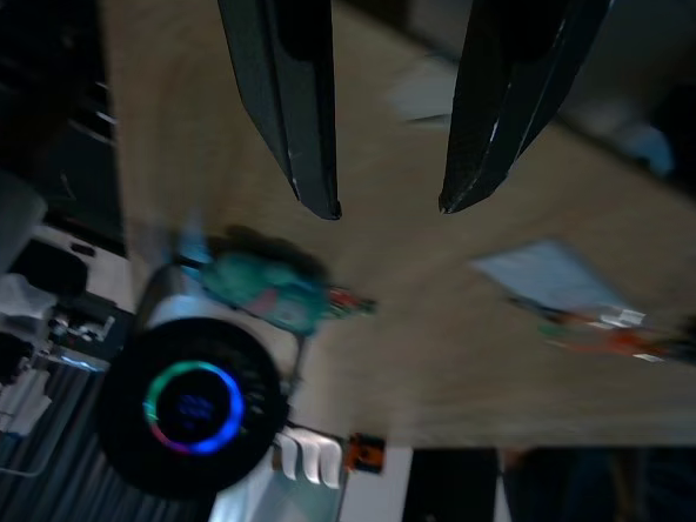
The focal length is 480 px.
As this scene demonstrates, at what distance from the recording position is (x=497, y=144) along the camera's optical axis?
0.080 meters

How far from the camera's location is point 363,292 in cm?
45.8

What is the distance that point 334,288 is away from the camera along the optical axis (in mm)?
457

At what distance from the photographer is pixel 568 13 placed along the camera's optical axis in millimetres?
63

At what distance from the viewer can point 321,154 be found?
0.276ft

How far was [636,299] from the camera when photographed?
14.03 inches

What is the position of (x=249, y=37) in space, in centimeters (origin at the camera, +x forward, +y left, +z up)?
(6.7, 1.4, 3.2)

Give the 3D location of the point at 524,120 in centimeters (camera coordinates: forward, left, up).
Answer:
(7.6, -2.8, 2.2)

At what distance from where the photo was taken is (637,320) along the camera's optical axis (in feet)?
1.263

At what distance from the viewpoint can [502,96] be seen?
0.072m

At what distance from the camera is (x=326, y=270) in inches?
17.07

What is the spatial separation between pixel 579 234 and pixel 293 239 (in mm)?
218

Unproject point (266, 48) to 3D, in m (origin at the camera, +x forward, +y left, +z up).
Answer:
(0.067, 0.011, 0.030)
